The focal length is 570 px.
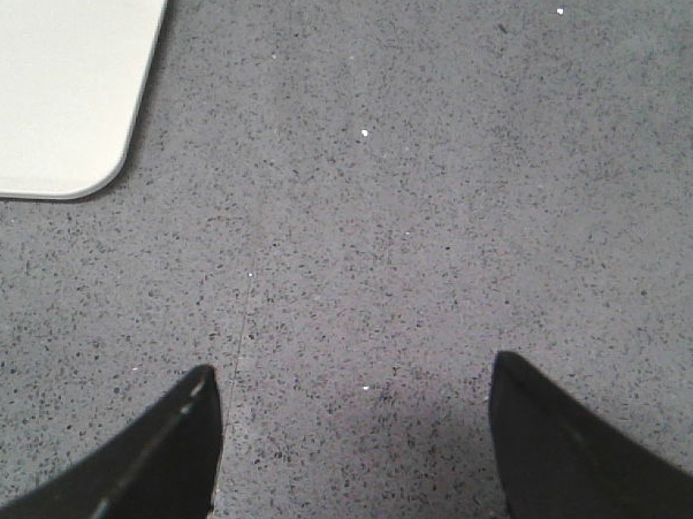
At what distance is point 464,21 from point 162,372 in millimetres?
344

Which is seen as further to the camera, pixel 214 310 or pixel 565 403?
pixel 214 310

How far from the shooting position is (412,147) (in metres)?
0.388

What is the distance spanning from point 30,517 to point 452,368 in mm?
270

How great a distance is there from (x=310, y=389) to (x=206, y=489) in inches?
8.28

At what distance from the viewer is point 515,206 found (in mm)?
367

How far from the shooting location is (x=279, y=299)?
13.16 inches

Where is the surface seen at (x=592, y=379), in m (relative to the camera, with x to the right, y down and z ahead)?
(0.136, 0.066, 0.316)

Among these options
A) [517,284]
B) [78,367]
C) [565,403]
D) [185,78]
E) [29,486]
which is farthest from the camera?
[185,78]

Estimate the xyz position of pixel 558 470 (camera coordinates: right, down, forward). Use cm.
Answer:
(3.1, 3.0, 8.3)

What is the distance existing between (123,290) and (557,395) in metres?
0.292

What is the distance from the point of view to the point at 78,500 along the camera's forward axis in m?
0.070

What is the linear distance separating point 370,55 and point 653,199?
0.223 m

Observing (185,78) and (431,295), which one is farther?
(185,78)

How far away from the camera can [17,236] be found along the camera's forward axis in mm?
351

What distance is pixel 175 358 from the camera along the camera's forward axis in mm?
317

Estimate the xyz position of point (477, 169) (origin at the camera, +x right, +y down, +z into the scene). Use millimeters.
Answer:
(88, -60, 380)

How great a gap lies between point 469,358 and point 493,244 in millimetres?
77

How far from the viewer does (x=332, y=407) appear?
1.006 feet

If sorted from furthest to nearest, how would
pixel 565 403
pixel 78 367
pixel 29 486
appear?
pixel 78 367, pixel 29 486, pixel 565 403

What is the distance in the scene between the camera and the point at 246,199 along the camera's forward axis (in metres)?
0.366

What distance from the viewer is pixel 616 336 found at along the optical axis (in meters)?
0.328

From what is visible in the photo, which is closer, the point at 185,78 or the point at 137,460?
the point at 137,460
